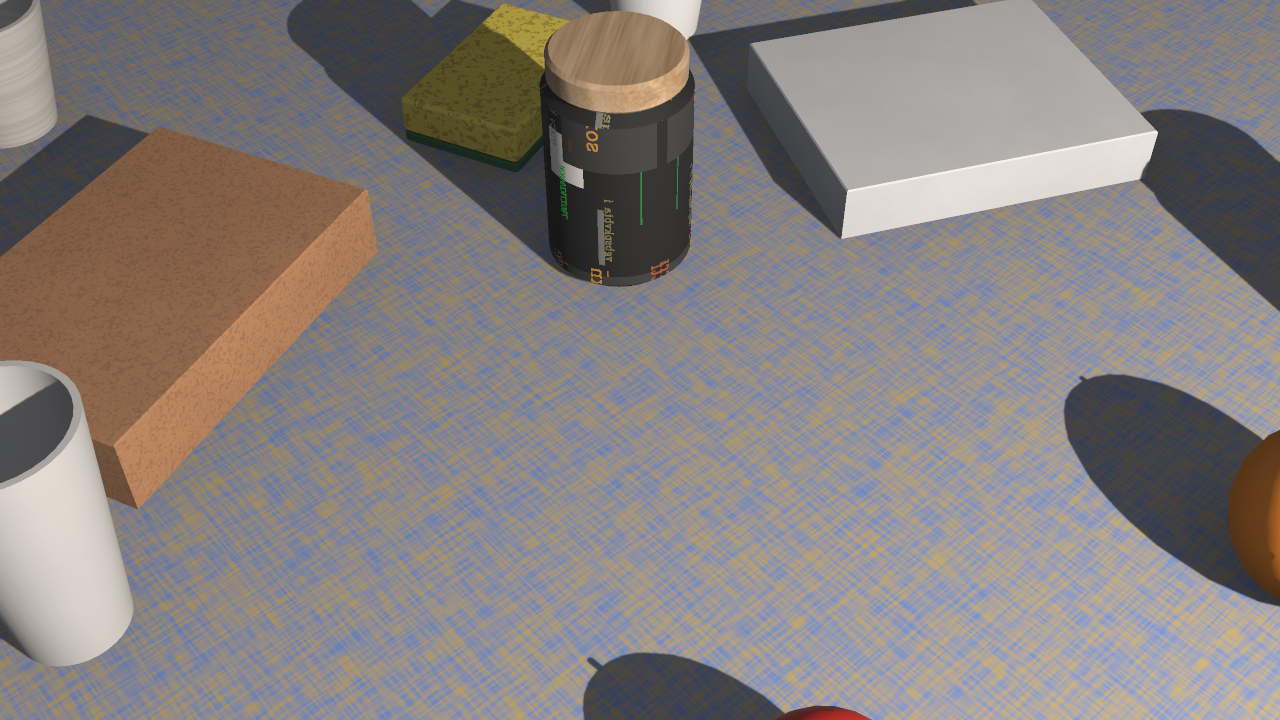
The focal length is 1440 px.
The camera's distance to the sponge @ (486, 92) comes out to 80.0 cm.
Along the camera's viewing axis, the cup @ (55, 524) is 50.9 cm out.
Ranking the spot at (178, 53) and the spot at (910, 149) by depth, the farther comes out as the spot at (178, 53).
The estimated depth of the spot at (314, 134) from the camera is 82.1 cm.
